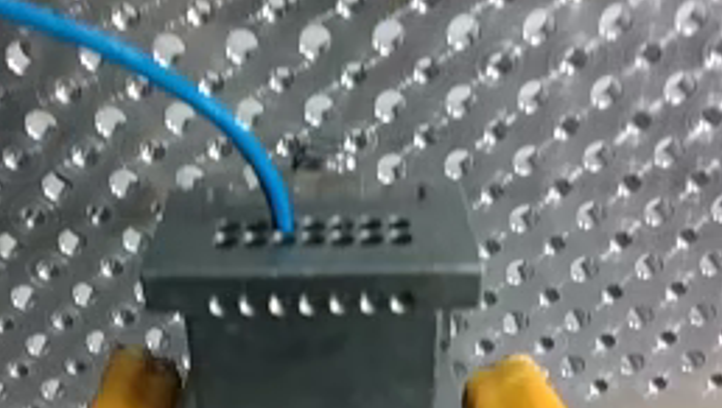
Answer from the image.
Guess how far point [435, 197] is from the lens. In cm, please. 12.0 cm
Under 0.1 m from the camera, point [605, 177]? nope
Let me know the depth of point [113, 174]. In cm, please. 24.7 cm
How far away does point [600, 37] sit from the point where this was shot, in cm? 23.4 cm
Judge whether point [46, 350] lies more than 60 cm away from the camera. nope
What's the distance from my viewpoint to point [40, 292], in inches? 10.5 in
